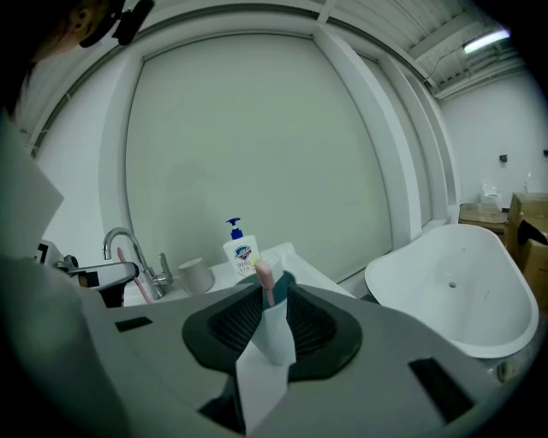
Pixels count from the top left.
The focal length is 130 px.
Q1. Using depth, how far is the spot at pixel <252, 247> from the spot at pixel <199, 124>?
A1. Looks like 0.625 m.

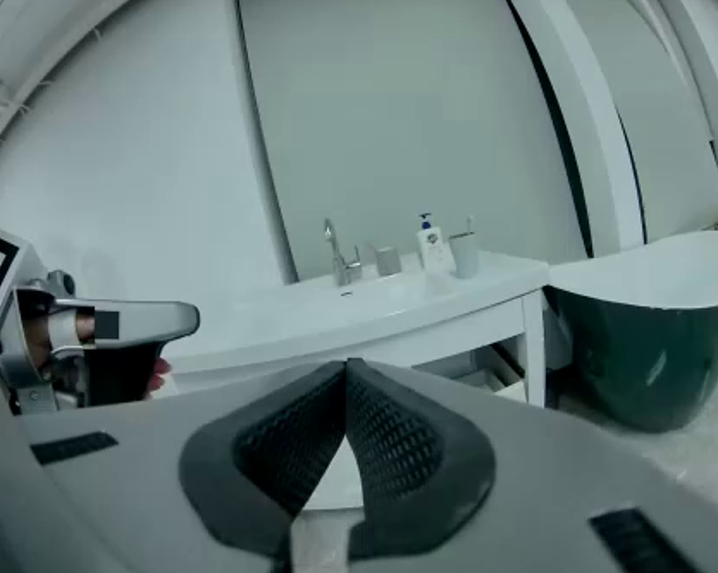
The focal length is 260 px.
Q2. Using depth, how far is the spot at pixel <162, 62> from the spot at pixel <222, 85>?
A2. Looks like 0.435 m.

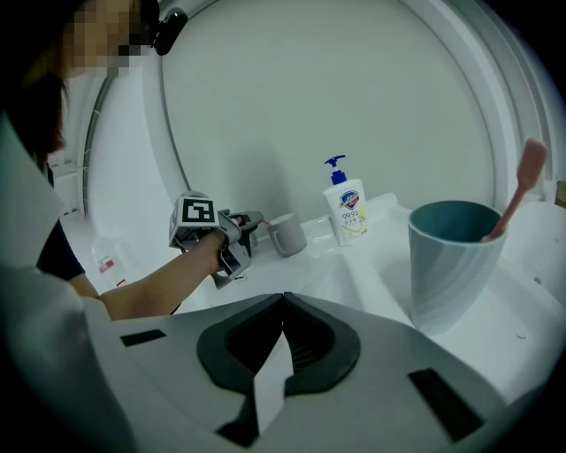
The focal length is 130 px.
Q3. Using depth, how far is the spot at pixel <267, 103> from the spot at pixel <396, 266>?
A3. Looks like 0.614 m.

